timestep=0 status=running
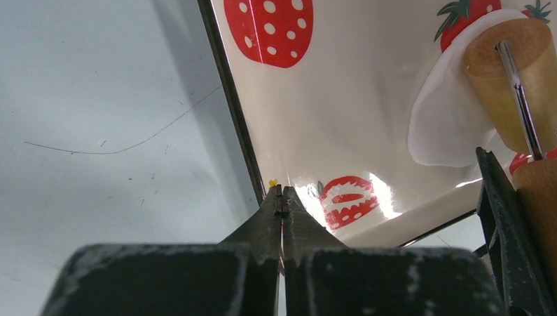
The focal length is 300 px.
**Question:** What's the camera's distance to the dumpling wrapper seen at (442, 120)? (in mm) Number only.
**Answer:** 203

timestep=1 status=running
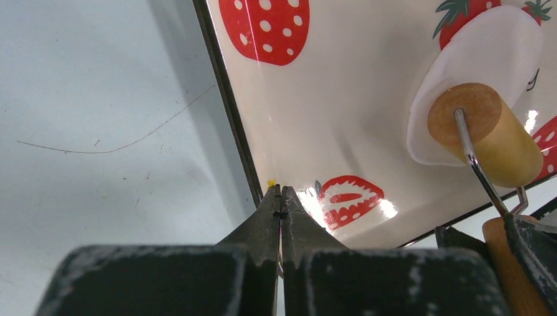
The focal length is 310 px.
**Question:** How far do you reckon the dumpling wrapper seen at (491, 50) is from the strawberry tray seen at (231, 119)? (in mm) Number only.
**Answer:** 168

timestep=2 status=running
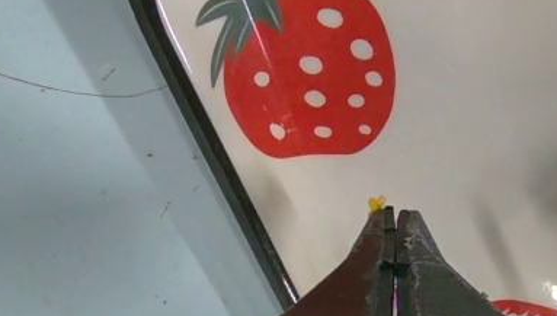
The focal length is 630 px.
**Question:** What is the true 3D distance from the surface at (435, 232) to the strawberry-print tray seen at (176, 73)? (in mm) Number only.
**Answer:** 96

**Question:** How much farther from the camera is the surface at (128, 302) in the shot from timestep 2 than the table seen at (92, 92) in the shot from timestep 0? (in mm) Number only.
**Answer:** 53

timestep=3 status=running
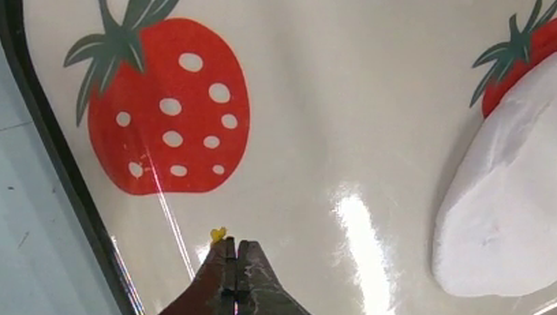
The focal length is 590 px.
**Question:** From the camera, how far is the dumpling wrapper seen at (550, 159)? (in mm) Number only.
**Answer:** 224

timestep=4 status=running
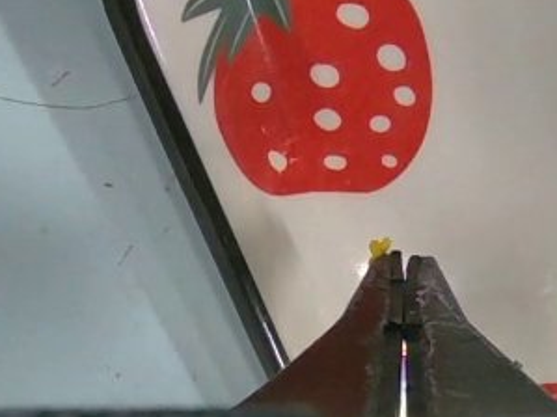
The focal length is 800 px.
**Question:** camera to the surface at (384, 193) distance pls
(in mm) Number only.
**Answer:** 172

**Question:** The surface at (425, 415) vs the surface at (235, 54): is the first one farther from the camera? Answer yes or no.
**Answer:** No

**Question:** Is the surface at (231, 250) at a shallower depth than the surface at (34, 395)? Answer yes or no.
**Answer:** Yes

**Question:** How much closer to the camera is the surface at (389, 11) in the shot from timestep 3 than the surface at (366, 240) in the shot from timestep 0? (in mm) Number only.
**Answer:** 75

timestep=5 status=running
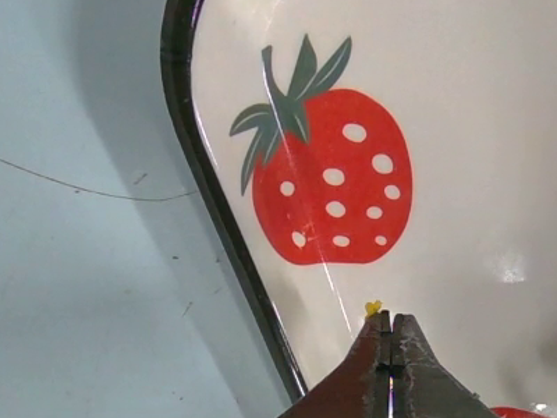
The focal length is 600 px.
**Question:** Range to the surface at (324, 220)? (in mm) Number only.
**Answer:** 162

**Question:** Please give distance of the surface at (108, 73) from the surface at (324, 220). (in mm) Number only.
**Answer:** 62

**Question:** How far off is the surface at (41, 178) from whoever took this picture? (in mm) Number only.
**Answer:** 148

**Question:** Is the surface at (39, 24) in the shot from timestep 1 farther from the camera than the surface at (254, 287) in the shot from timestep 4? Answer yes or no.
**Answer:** No

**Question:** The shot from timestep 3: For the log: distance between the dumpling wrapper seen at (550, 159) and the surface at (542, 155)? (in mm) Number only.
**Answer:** 8

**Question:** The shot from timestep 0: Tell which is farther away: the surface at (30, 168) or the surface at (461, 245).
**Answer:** surface at (461, 245)

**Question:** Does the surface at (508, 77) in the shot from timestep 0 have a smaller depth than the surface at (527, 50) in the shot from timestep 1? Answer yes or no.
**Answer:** Yes

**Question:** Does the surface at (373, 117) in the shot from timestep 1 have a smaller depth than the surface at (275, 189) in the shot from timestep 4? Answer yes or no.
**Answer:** No

